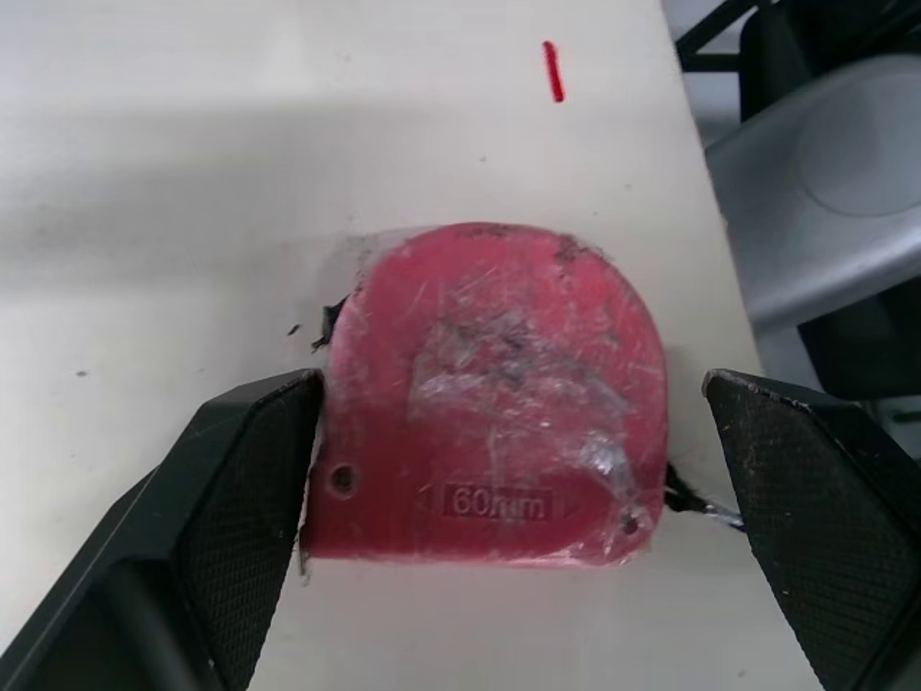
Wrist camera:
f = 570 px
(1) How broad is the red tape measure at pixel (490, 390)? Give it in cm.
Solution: Just about 5.4 centimetres.
